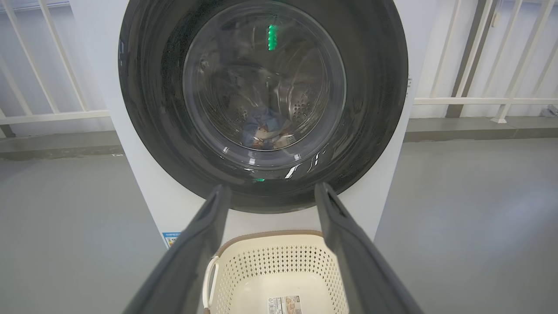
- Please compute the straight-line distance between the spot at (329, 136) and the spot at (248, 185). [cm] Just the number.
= 18.5
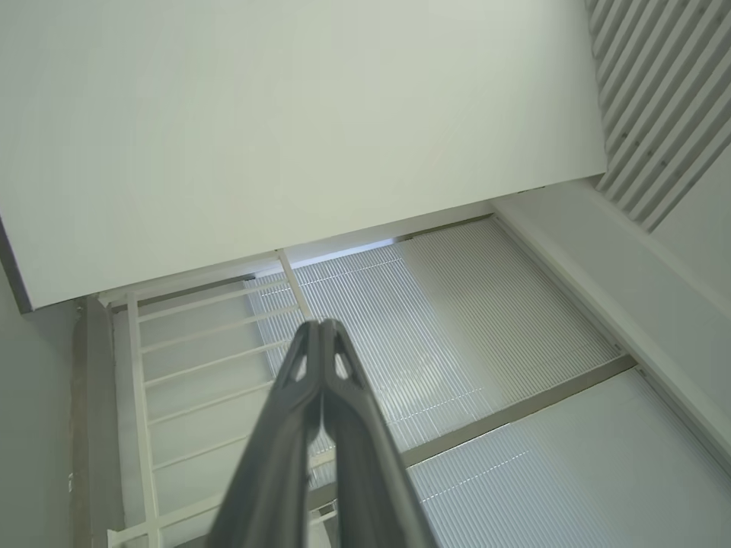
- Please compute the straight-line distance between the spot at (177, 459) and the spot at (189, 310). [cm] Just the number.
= 55.1
